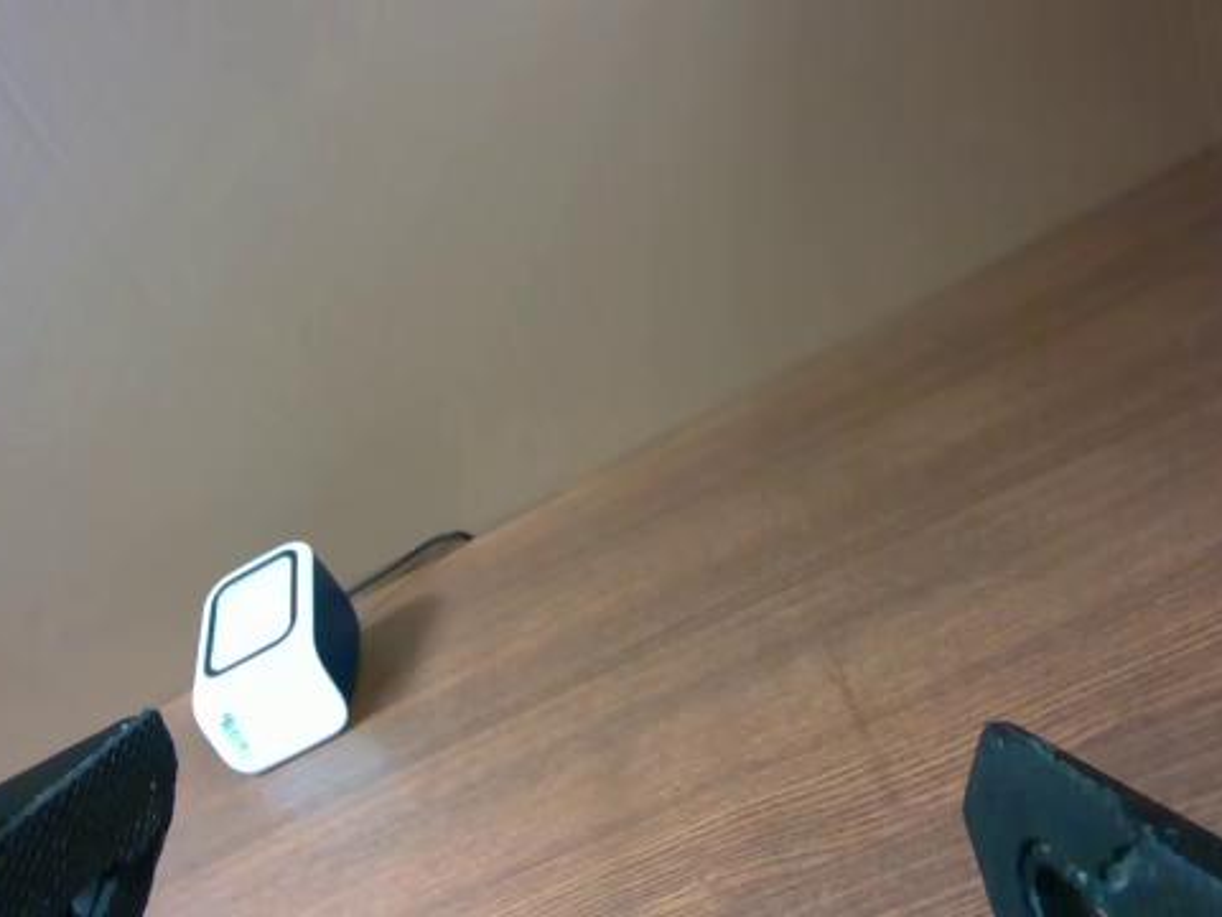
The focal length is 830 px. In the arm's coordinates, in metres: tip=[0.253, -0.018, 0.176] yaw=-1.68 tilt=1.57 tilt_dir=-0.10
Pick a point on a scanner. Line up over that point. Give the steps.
Scanner: at (276, 661)
Going straight down, the gripper lands: below the picture
Error right in the picture ≈ -0.274 m
Error up in the picture ≈ 0.321 m
Picture right, in the arm's axes = (cos(yaw), sin(yaw)) = (cos(-1.68), sin(-1.68)) = (-0.109, -0.994)
Picture up, in the arm's axes = (-sin(yaw), cos(yaw)) = (0.994, -0.109)
Move = error right · picture right + error up · picture up = -0.274 · (-0.109, -0.994) + 0.321 · (0.994, -0.109) = (0.349, 0.237) m
Goal = tip + move = (0.253, -0.018) + (0.349, 0.237) = (0.602, 0.219) m
Length of the move = √(0.349² + 0.237²) = 0.422 m
Lined up before moving (within 0.02 m)? 0.422 ≥ 0.02, so no
